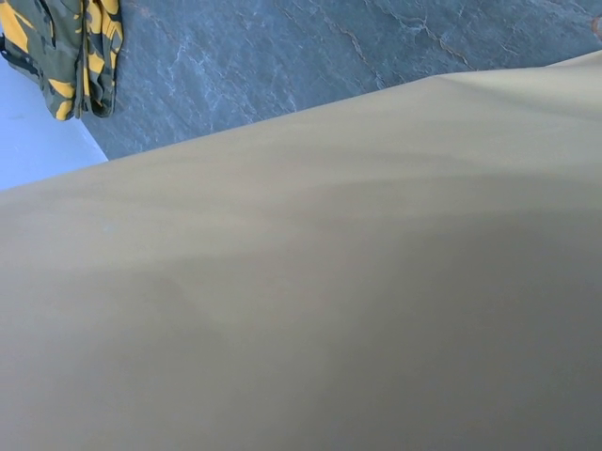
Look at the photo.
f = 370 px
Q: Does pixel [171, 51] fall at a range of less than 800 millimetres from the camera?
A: Yes.
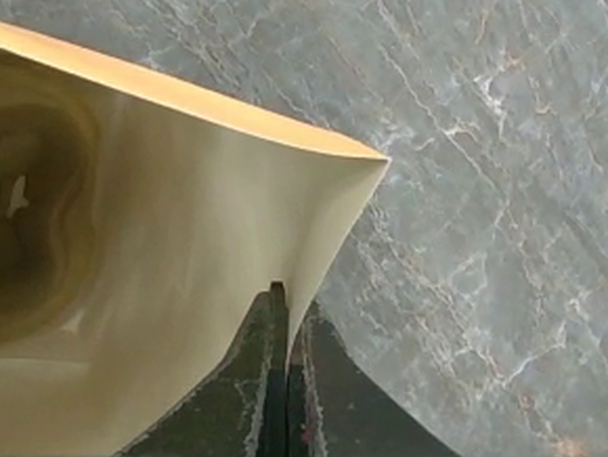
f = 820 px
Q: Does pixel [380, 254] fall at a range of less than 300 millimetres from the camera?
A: No.
